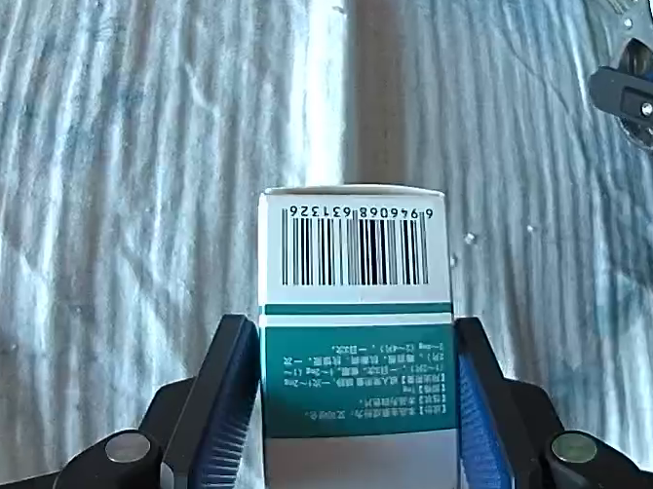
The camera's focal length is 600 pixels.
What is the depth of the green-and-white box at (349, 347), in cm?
10.6
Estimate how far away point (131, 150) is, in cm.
18.6
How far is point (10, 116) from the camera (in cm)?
17.5
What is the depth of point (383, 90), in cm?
22.3
